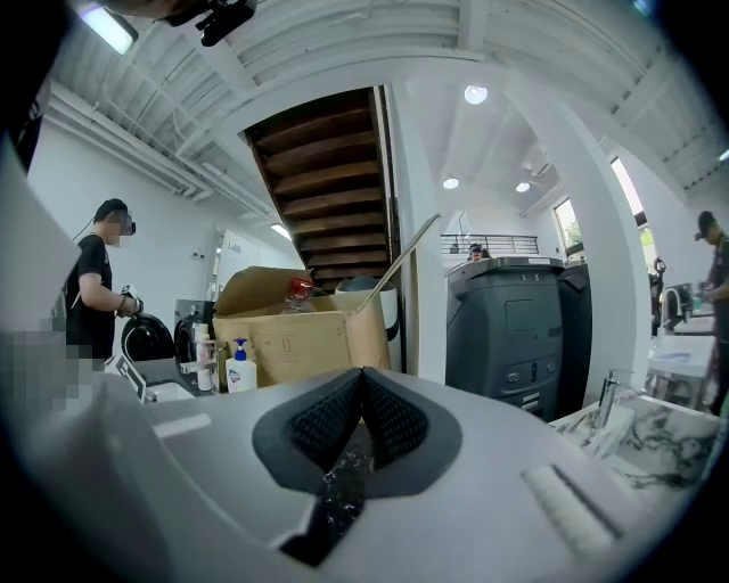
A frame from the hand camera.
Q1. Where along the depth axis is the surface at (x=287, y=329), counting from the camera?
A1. Roughly 37.4 centimetres.

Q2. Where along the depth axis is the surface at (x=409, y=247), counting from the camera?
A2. Roughly 31.9 centimetres.

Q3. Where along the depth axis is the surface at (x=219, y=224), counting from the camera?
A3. Roughly 213.9 centimetres.

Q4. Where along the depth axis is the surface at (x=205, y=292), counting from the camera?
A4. Roughly 195.1 centimetres.

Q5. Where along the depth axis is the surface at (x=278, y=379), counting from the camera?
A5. Roughly 39.0 centimetres.

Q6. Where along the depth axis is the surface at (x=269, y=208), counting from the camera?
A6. Roughly 233.5 centimetres.

